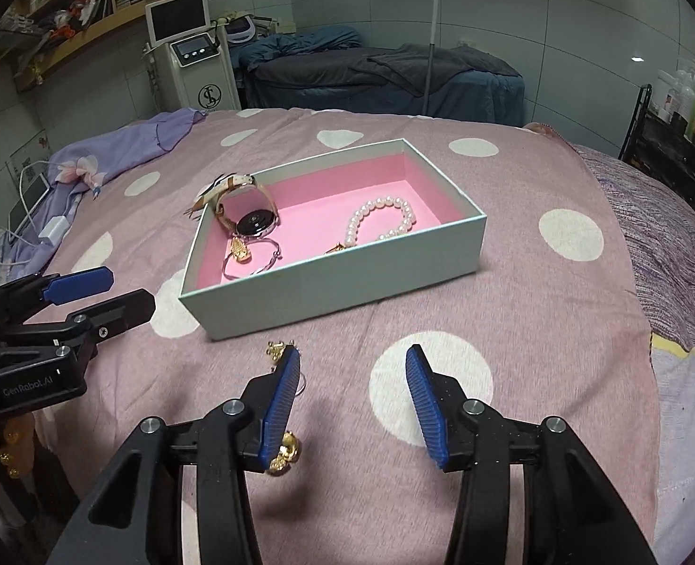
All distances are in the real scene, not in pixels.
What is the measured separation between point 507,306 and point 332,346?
0.118 m

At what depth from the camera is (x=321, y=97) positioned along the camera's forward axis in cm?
101.1

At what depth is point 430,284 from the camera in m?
0.195

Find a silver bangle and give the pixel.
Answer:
(253,265)

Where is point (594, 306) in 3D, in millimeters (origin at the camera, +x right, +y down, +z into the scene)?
(176, 18, 151)

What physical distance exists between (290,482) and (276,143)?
432 mm

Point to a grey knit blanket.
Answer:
(673, 236)

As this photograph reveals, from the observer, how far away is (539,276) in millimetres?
182

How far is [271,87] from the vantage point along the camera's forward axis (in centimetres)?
131.5

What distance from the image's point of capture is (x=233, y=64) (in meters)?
1.356

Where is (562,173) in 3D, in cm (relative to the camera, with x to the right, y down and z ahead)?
(25.9, -13.0, 26.1)

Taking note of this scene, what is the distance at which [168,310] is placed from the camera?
0.210 meters

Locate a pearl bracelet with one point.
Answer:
(380, 220)

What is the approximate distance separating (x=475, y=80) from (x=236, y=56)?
5.122 feet

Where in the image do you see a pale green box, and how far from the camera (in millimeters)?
[333, 298], 183 millimeters

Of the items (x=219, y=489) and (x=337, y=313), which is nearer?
(x=219, y=489)

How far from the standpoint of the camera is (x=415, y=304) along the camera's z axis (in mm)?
188

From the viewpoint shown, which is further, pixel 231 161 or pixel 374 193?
pixel 231 161

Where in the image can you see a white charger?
(55, 229)

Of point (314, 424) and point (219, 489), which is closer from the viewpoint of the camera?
point (219, 489)

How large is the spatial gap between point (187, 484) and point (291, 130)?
48.8 cm

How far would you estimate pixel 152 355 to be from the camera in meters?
0.182

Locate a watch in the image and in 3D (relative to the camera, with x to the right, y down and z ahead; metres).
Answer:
[253,220], at (-0.092, -0.060, 0.268)
